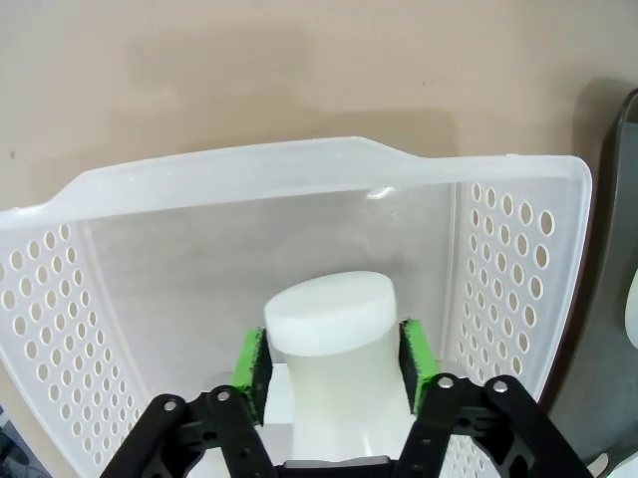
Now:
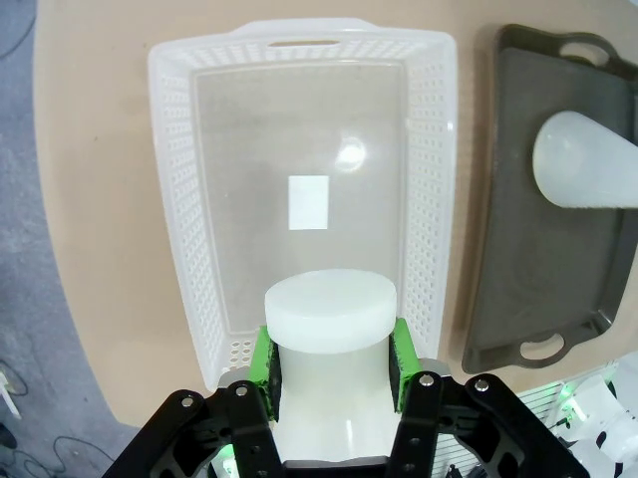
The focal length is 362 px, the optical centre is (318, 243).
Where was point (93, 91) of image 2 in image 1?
out of view
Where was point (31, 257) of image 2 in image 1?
hidden
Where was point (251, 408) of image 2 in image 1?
on the gripper
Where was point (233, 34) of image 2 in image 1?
[57, 202]
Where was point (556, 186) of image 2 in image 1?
out of view
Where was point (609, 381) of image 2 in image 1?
out of view
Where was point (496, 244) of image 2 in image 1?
[567, 404]
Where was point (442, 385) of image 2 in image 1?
on the gripper
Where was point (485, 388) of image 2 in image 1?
on the gripper
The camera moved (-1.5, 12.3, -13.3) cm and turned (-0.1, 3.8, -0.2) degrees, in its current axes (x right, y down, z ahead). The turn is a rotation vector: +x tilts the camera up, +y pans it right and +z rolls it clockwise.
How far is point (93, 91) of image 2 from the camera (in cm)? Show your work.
Match in image 1: out of view, so can't triangulate
Estimated depth ≈ 26.2 cm
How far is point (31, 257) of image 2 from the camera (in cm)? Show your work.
Match in image 1: hidden, so can't triangulate
Estimated depth ≈ 111.1 cm
